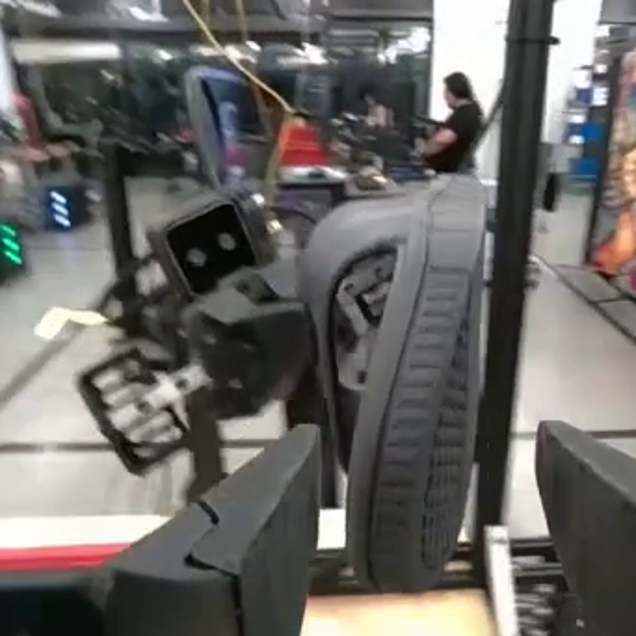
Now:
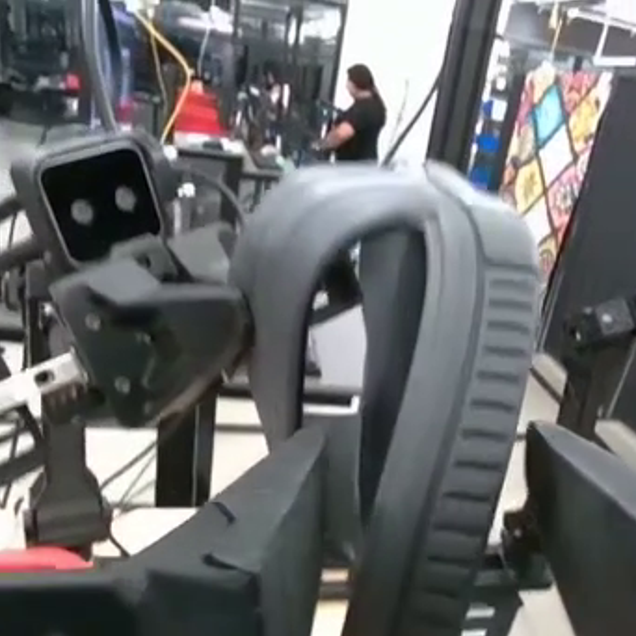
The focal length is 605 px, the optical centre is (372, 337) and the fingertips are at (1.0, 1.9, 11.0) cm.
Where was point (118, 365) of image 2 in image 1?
[231, 369]
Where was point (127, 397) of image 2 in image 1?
[240, 392]
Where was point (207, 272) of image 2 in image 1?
[287, 291]
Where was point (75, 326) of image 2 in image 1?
[198, 343]
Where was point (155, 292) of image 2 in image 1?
[250, 311]
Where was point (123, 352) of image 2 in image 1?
[234, 359]
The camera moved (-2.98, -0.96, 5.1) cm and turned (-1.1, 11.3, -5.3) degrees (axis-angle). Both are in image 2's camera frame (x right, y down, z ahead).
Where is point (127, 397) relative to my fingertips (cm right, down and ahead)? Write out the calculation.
Match in image 1: (240, 392)
Lens distortion: small
Corrected for the turn = (240, 392) rotated by (1.1, -11.3, 5.3) degrees = (104, 365)
Disparity in y = 365 - 397 = -32 px
Pixels from centre = 365 - 337 = 28 px
Depth = (focal length * move down - pixels from centre * move ahead) / disparity = (605 * (-0.96) - 28 * 5.1) / (-32) = (-580.8 - 142.8) / (-32) = -723.6 / (-32) = 22.6 cm
Right of the camera = (x - centre x) * depth / focal length = (127 - 372) * 22.6 / 605 = -9.2 cm
Down from the camera = (y - centre y) * depth / focal length = (397 - 337) * 22.6 / 605 = 2.2 cm
From the fingertips = (right, down, depth) - fingertips = (-9.2, 2.2, 22.6) - (1.0, 1.9, 11.0) = (-10.2, 0.3, 11.6) cm
If I closed now, would that point be between the fingertips? no
